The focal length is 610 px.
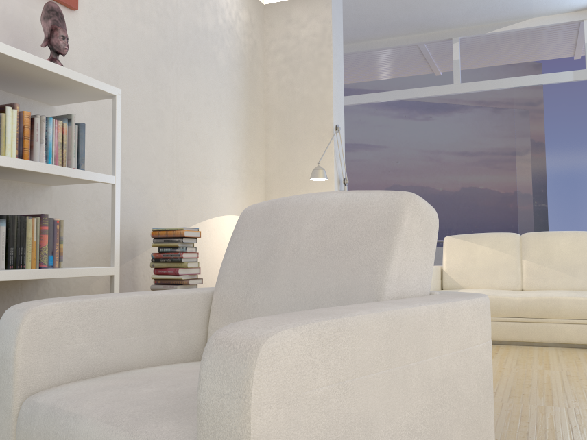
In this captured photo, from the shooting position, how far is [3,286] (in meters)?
3.00

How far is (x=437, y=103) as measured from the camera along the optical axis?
529 inches

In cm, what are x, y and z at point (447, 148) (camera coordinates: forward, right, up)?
(1345, 340, 158)

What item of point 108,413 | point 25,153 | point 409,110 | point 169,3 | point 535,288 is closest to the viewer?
point 108,413

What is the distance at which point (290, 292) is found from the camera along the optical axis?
160 cm

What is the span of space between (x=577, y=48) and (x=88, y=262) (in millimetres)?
7480

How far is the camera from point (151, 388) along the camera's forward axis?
1328 millimetres

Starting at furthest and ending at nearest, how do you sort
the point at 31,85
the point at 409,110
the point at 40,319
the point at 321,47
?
the point at 409,110 → the point at 321,47 → the point at 31,85 → the point at 40,319

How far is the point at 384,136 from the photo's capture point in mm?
12984

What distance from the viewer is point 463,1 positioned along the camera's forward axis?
7.01 metres

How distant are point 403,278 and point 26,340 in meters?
0.90

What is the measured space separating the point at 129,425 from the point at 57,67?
6.91 feet

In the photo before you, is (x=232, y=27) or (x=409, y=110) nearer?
(x=232, y=27)

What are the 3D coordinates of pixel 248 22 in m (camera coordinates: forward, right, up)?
(5.70, -0.42, 1.86)

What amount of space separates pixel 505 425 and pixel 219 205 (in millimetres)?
3155

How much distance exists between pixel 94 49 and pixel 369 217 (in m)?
2.74

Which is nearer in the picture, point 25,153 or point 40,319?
point 40,319

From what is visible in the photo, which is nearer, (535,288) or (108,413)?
(108,413)

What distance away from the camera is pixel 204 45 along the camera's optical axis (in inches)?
193

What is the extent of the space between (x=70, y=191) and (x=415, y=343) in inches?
107

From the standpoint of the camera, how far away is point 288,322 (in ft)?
3.24

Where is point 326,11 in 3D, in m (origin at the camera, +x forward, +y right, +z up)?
(5.79, 0.32, 1.99)

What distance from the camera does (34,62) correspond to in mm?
2626
